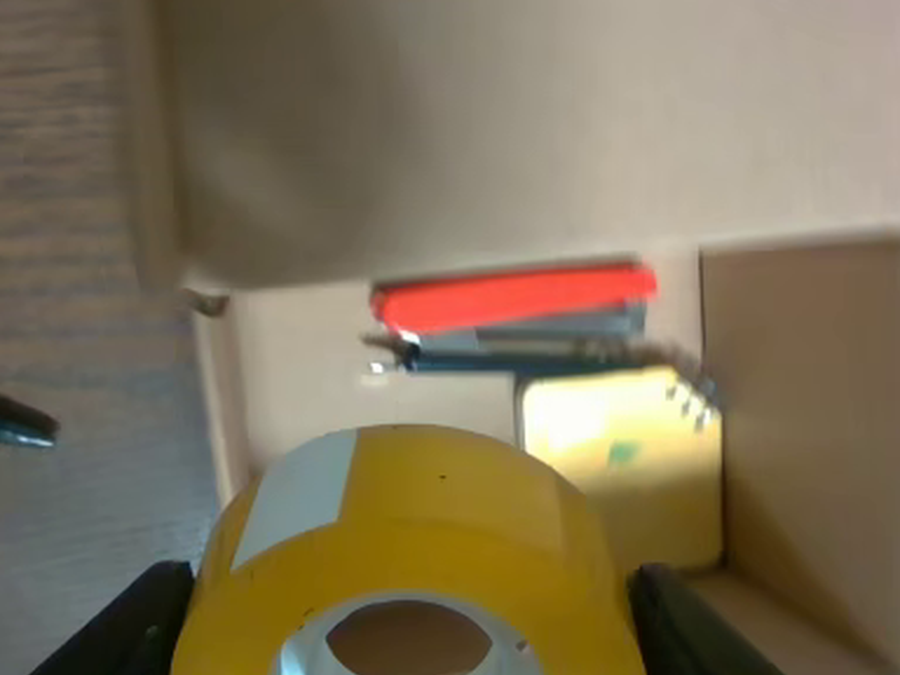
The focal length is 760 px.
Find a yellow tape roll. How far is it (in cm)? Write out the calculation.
Position in the image: (401, 512)
Edges: (195, 591), (624, 591)
Size in the image = 624 - 195 = 429 px
Actual size ≈ 4.3 cm
Depth = focal length * actual size / size in the image = 760 * 4.3 / 429 = 7.6 cm
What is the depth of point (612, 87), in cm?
18.1
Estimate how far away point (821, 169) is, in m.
0.195
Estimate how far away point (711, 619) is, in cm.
7.7
